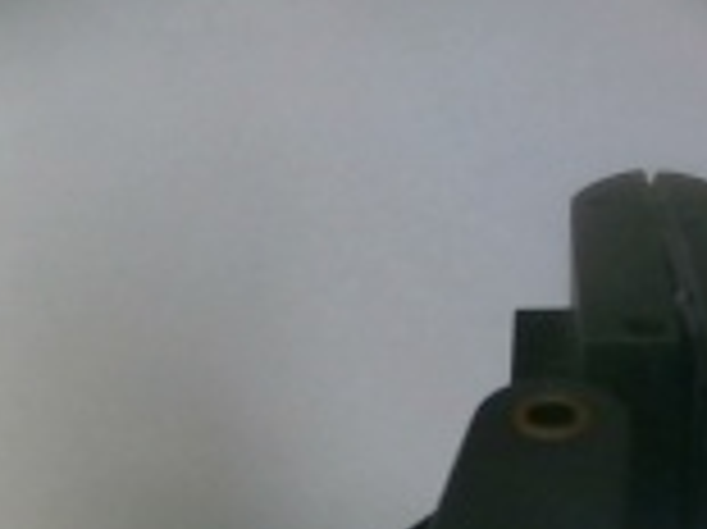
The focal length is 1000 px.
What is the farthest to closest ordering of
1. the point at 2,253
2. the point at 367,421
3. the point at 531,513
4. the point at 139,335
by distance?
the point at 2,253
the point at 139,335
the point at 367,421
the point at 531,513

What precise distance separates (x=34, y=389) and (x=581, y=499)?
0.18 meters

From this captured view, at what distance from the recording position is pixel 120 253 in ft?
0.81

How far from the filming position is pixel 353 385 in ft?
0.67

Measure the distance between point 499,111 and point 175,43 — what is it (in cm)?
10.5

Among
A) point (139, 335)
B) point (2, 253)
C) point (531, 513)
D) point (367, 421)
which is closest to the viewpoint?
point (531, 513)

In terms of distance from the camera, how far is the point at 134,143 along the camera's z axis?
10.81 inches

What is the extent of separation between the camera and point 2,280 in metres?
0.25

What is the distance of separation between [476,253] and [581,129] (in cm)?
4.9

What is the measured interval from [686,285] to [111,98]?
233 mm

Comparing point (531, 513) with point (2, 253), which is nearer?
point (531, 513)

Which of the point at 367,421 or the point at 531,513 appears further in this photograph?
the point at 367,421

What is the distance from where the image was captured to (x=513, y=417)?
0.229 feet

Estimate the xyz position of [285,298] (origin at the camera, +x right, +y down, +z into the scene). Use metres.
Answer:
(-0.014, 0.007, 0.225)

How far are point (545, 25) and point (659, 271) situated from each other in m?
0.21

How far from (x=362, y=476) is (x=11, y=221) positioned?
120 millimetres

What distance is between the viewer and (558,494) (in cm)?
6.3

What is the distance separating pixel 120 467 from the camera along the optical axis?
20.4cm

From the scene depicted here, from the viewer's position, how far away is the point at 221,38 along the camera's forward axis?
30.3 cm

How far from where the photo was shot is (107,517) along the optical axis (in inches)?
7.75

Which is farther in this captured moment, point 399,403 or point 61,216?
point 61,216

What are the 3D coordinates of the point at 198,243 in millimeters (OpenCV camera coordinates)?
(-34, -5, 243)

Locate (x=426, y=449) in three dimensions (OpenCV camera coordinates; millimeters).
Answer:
(15, 35, 191)
